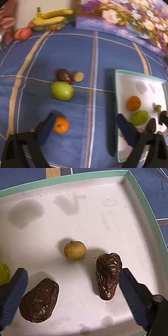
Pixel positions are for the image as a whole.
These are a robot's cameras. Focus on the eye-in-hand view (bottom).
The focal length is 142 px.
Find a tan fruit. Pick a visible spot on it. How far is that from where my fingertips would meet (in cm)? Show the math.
Where the fingertips would meet: at (73, 271), depth ≈ 12.9 cm
Tan fruit: at (75, 250), depth ≈ 16.0 cm
Ahead = object depth − fingertip depth = 16.0 − 12.9 = 3.1 cm
Right of the fingertips ≈ 0.3 cm
Down from the fingertips ≈ -1.6 cm
Total distance = √(ahead² + right² + down²) = √(3.1² + 0.3² + (-1.6)²) = 3.5 cm
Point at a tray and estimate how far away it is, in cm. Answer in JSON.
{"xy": [49, 181], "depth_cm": 20.1}
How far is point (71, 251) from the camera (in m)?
0.16
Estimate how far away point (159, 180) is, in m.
0.23
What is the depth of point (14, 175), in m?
0.24
